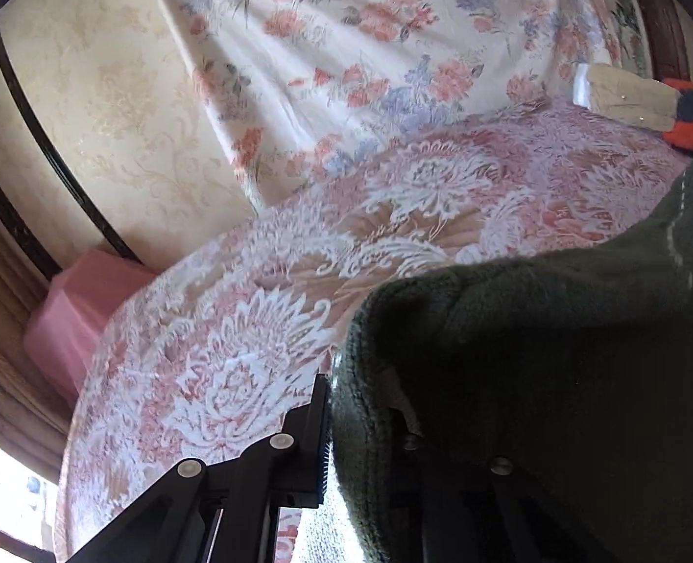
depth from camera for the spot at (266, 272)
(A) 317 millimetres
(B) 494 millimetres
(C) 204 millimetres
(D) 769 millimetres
(A) 317 millimetres

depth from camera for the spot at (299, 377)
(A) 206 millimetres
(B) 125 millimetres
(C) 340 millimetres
(A) 206 millimetres

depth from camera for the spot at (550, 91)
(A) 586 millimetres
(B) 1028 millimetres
(A) 586 millimetres

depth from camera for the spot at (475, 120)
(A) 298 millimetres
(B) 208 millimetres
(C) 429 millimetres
(C) 429 millimetres

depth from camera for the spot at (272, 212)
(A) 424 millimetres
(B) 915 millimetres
(A) 424 millimetres

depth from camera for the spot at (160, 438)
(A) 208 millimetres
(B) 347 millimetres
(A) 208 millimetres

